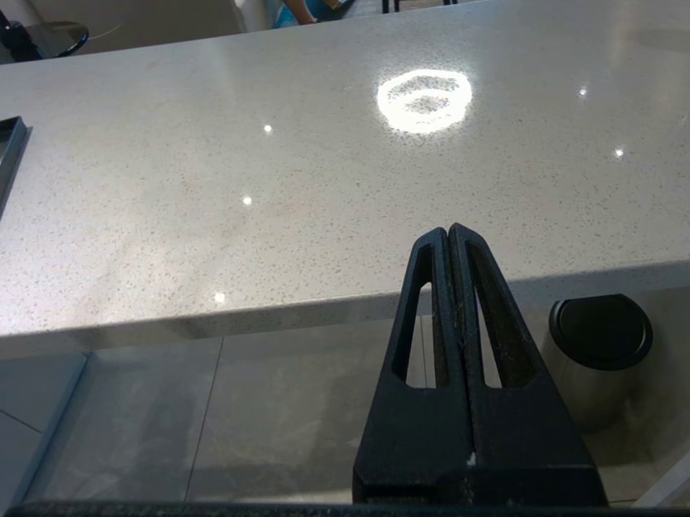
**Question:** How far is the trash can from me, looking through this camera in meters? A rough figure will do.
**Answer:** The camera's distance to the trash can comes out to 0.91 metres.

